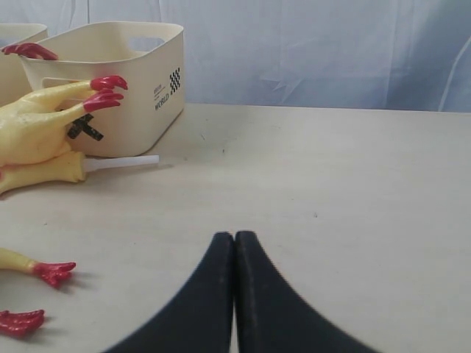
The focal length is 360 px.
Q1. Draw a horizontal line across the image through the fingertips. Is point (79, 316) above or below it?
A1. Point (79, 316) appears below the fingertips in the image.

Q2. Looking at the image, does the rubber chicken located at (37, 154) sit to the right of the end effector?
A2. no

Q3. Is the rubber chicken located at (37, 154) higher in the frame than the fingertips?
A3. Yes.

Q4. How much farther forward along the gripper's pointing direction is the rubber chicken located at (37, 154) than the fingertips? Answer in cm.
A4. About 31.4 centimetres along the axis.

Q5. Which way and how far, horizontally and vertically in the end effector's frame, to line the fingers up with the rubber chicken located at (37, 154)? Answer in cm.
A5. The gripper should go 23.2 centimetres left and 7.3 centimetres down.

